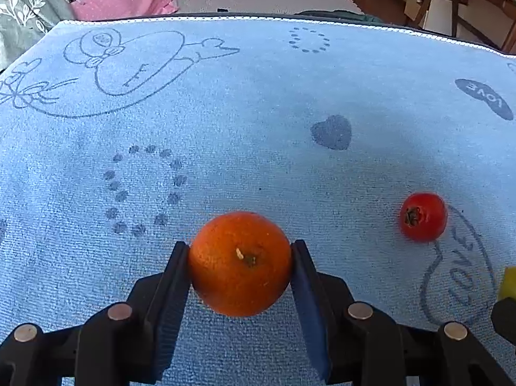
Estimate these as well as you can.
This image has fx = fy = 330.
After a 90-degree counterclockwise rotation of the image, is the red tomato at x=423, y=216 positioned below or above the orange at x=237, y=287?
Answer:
Above
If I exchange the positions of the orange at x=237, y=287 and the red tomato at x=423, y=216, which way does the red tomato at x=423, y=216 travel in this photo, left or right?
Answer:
Left
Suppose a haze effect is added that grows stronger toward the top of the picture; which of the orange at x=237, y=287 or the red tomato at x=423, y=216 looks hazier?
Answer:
The red tomato
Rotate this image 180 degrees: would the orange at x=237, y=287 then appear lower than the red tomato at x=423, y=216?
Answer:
No
